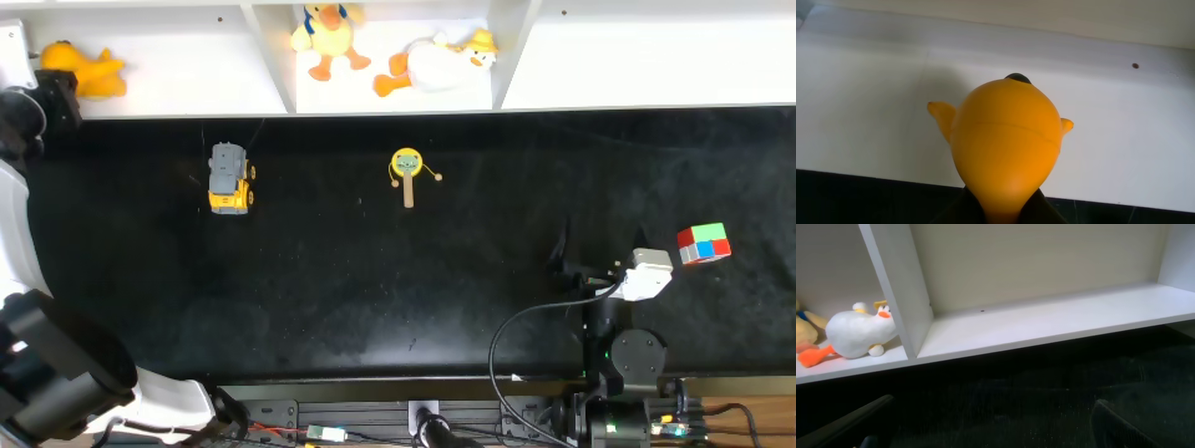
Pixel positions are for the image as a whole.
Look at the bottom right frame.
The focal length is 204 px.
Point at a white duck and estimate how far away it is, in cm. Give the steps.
Position in the image: (858, 333)
Endpoints: (842, 312), (849, 357)
Size in the image = √((849 - 842)² + (357 - 312)²) = 46 px
Actual size ≈ 7.1 cm
Depth = focal length × actual size / size in the image = 204 × 7.1 / 46 = 31.5 cm
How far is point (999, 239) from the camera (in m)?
0.40
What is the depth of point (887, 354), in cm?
32.1
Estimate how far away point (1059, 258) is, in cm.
43.0
